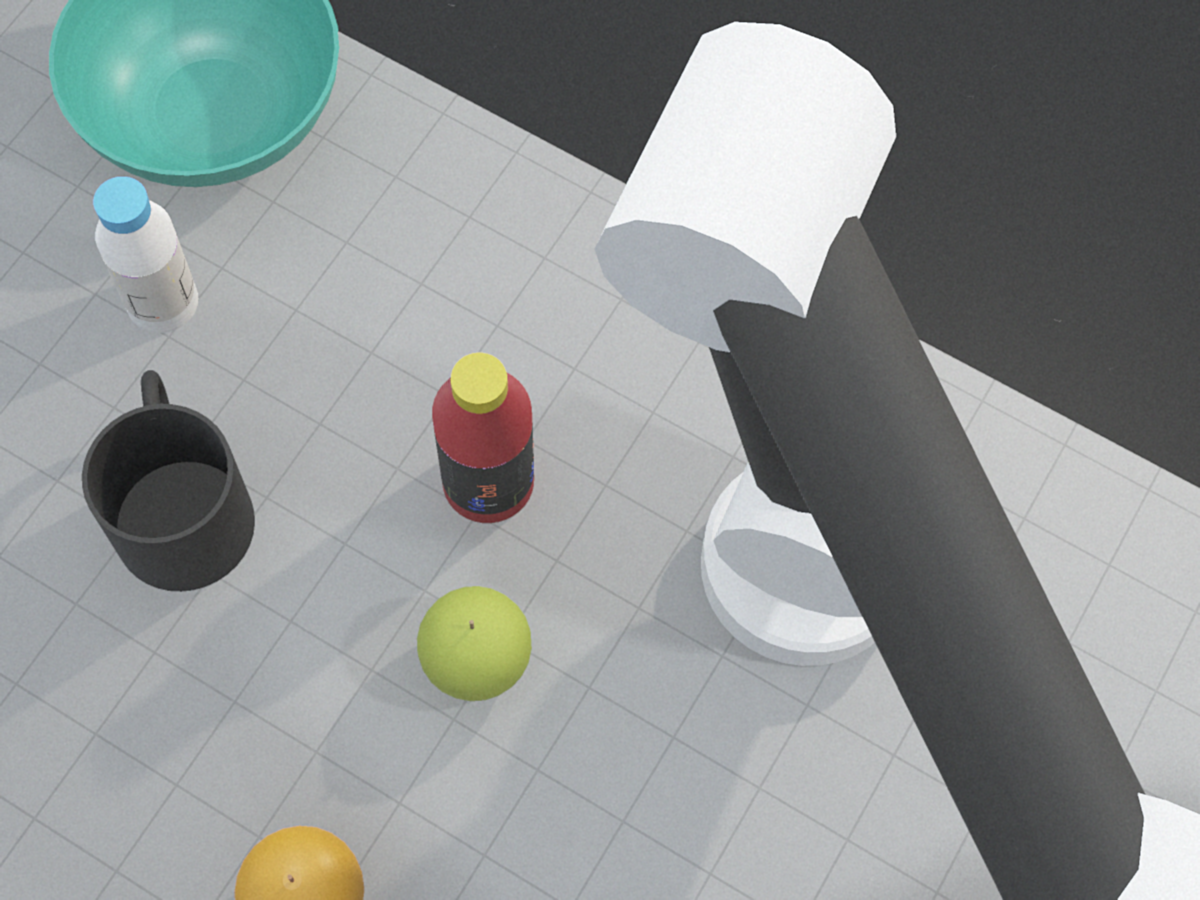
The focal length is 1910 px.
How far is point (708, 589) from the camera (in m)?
1.11
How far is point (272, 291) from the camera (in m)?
1.20
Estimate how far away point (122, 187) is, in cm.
108.7
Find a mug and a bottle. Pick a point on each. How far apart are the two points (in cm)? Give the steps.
Mug: pixel (169, 493), depth ≈ 114.4 cm
Bottle: pixel (484, 440), depth ≈ 104.3 cm
Offset in the image plane ≈ 19.7 cm
Depth offset = 114.4 − 104.3 = 10.1 cm
Total distance = √(offset in the image plane² + depth offset²) = √(19.7² + 10.1²) = 22.1 cm
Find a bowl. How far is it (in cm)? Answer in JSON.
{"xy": [194, 82], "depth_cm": 125.7}
